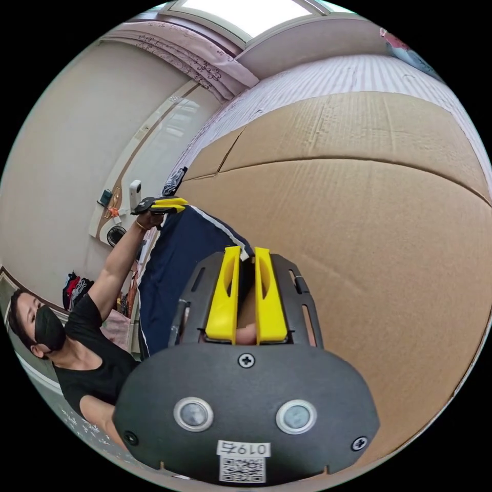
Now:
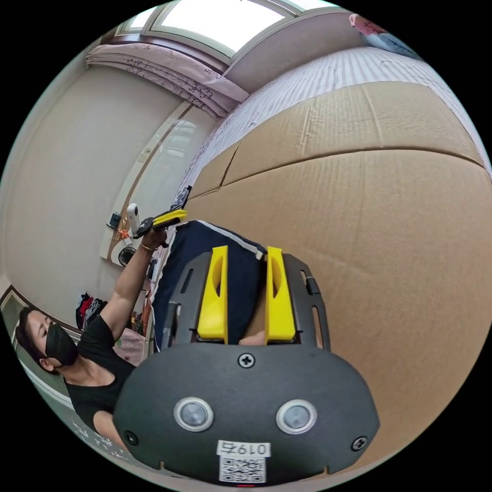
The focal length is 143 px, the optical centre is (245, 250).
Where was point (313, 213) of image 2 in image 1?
[314, 218]
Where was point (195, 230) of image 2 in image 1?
[187, 216]
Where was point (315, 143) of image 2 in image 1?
[325, 143]
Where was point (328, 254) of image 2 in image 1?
[324, 263]
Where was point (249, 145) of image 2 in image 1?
[253, 133]
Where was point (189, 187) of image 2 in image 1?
[184, 168]
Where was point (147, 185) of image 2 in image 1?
[142, 163]
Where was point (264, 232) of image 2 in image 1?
[260, 229]
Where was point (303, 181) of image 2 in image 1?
[306, 181]
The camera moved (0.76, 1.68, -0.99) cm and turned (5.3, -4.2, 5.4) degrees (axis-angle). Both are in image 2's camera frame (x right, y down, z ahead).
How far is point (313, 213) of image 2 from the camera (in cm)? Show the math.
Same point in image 1: (314, 218)
Lens distortion: too large to triangulate
Depth ≈ 21.2 cm
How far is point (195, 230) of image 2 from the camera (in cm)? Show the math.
Same point in image 1: (187, 216)
Lens distortion: small
Corrected for the turn = (187, 216) rotated by (-5.3, 4.2, -5.4) degrees = (197, 235)
Shift in y = 235 - 230 = 5 px, too small to triangulate
Depth ≈ 58.3 cm
